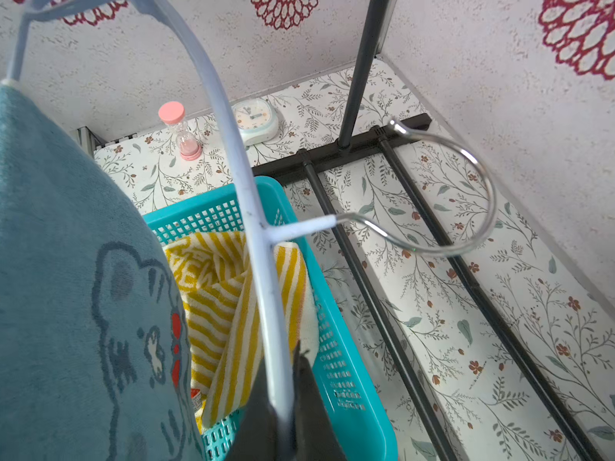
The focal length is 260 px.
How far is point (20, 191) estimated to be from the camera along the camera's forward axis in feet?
0.239

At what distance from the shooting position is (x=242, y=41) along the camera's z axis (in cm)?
54.7

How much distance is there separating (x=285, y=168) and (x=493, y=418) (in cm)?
45.9

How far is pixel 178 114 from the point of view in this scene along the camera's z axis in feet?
1.394

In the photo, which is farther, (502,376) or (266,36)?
(266,36)

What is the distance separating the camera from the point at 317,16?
582 mm

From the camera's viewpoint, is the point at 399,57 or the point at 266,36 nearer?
the point at 266,36

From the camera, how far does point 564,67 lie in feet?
1.334

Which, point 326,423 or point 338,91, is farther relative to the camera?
point 338,91

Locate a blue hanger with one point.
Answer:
(242,160)

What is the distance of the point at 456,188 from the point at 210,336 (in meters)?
0.495

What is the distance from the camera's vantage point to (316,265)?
1.078 ft

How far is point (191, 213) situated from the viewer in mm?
355

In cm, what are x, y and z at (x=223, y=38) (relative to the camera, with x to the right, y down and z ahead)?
(-17.9, -38.1, 52.5)

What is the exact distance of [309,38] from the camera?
2.013 feet

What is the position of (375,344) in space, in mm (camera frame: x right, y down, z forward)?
(99, 158, 396)

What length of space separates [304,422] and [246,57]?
0.678m

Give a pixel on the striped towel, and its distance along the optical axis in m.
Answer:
(215, 287), 0.330 m

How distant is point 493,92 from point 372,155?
23.4 centimetres
